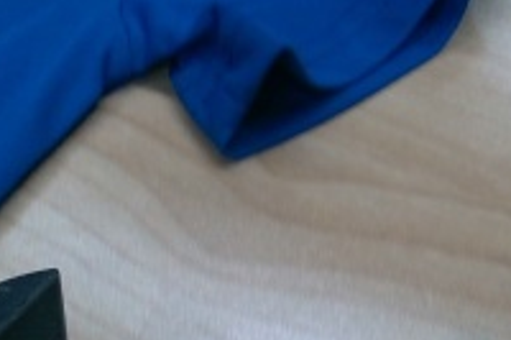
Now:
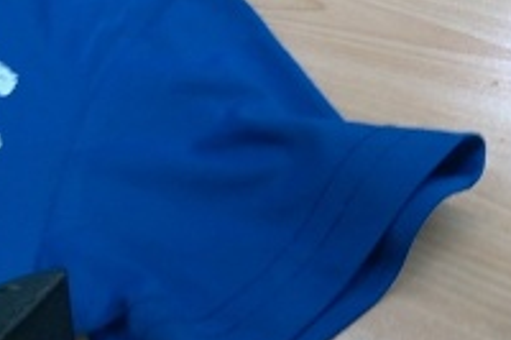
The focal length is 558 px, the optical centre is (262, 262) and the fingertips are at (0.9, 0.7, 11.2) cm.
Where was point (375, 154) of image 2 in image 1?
out of view
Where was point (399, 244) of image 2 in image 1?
[456, 3]
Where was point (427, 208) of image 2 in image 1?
out of view
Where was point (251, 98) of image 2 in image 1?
out of view
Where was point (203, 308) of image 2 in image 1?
[289, 29]
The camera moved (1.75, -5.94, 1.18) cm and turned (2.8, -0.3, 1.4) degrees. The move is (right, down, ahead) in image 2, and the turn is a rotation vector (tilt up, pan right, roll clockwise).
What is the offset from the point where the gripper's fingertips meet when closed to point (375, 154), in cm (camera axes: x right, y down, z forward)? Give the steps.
Match in image 1: out of view, so can't triangulate
Depth ≈ 13.7 cm
Right of the camera = (x - centre x) * depth / focal length = (375 - 262) * 13.7 / 558 = 2.8 cm
Down from the camera = (y - centre y) * depth / focal length = (154 - 262) * 13.7 / 558 = -2.7 cm
From the fingertips = (right, down, depth) - fingertips = (2.8, -2.7, 13.7) - (0.9, 0.7, 11.2) = (1.9, -3.4, 2.5) cm
Would the fingertips close on that exact spot? no
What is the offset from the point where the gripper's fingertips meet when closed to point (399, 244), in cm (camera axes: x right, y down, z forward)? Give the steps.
Match in image 1: (456, 3)
Lens distortion: small
Without the rotation = (456, 3) rotated by (-2.8, 0.3, -1.4) degrees = (449, 30)
Disparity in y = 30 - 244 = -214 px
Pixels from centre = 30 - 262 = -232 px
Depth = (focal length * move down - pixels from centre * move ahead) / disparity = (558 * (-5.94) - (-232) * 1.18) / (-214) = (-3314.52 - (-273.76)) / (-214) = -3040.76 / (-214) = 14.2 cm
Right of the camera = (x - centre x) * depth / focal length = (399 - 262) * 14.2 / 558 = 3.5 cm
Down from the camera = (y - centre y) * depth / focal length = (244 - 262) * 14.2 / 558 = -0.5 cm
From the fingertips = (right, down, depth) - fingertips = (3.5, -0.5, 14.2) - (0.9, 0.7, 11.2) = (2.6, -1.2, 3.0) cm
Would the fingertips close on that exact spot? no
